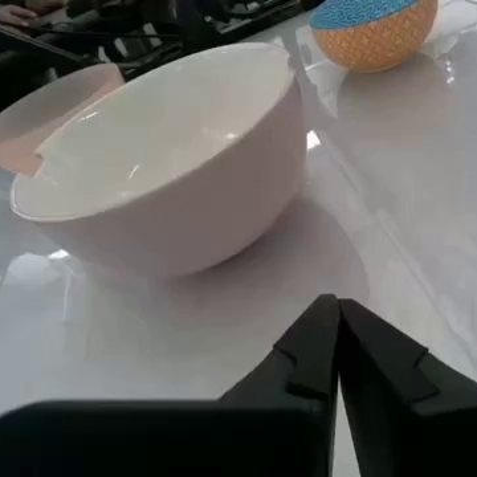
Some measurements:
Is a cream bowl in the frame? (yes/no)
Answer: yes
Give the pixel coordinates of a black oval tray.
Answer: no black oval tray in view
